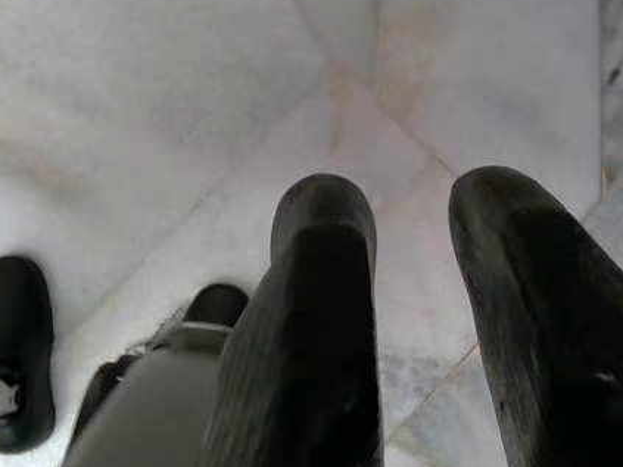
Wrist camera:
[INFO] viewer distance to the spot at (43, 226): 64.7 cm
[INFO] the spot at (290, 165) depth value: 64.3 cm
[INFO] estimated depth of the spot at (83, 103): 64.7 cm
